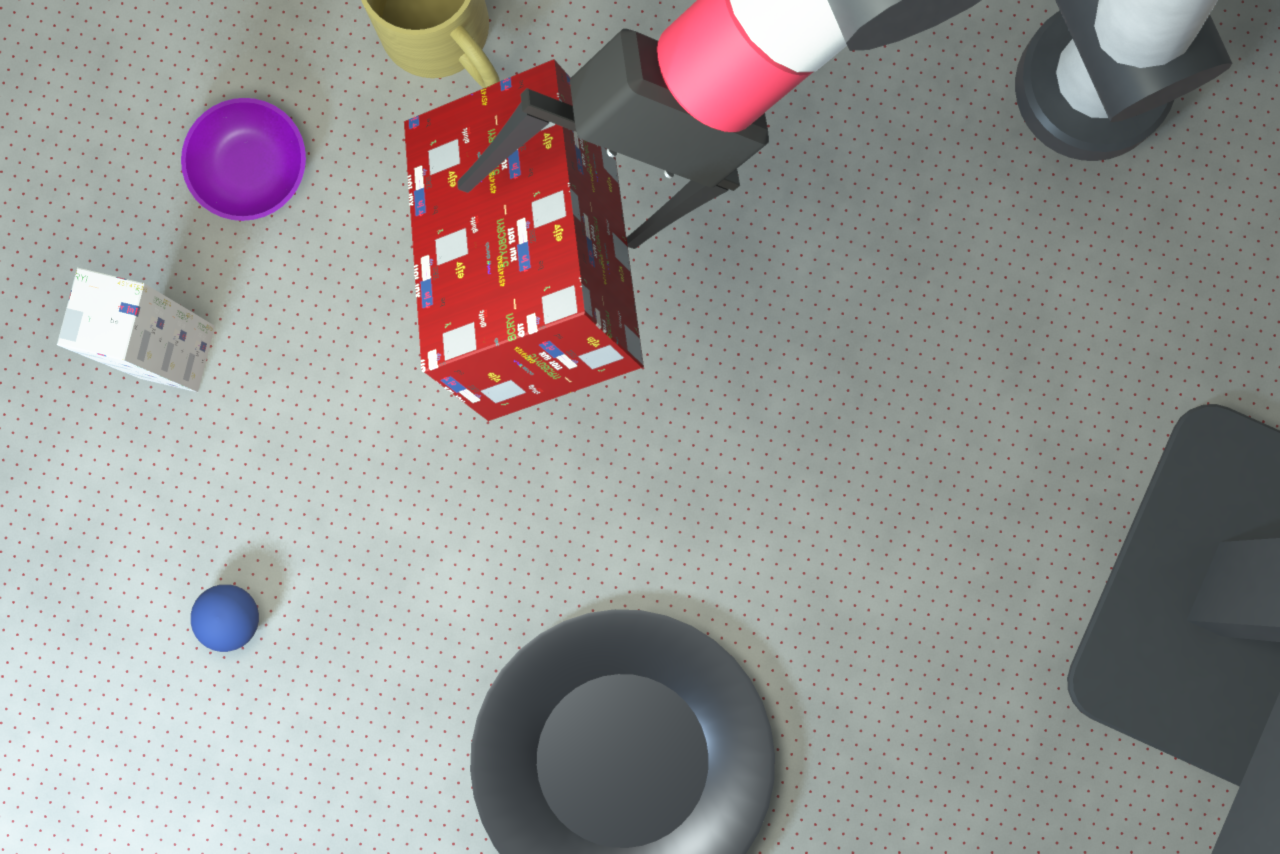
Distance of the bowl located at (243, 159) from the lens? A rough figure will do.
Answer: 126 centimeters
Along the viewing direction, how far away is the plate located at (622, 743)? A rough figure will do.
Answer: 123 centimeters
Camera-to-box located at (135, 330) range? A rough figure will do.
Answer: 108 centimeters
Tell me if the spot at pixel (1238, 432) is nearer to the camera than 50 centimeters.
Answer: no
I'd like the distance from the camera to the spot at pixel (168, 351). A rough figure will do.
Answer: 116 centimeters
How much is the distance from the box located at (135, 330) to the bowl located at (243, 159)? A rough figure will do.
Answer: 22 centimeters
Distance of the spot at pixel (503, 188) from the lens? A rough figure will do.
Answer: 94 centimeters
